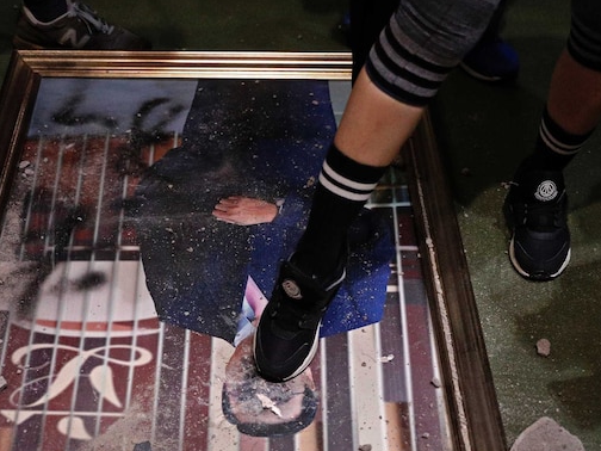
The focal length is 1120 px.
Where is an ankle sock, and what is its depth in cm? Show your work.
Pixel: (334, 212)
Edges: (310, 273), (354, 160)
Size in pixels = √((354 - 310)² + (273 - 160)²) = 121 px
Real size ≈ 14.3 cm
Depth = focal length · real size / size in pixels = 1120 · 14.3 / 121 = 132.4 cm
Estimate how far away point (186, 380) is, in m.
1.48
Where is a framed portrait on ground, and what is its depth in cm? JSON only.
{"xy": [162, 376], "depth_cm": 148.4}
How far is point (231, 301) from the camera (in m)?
1.56
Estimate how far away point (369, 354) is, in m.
1.50
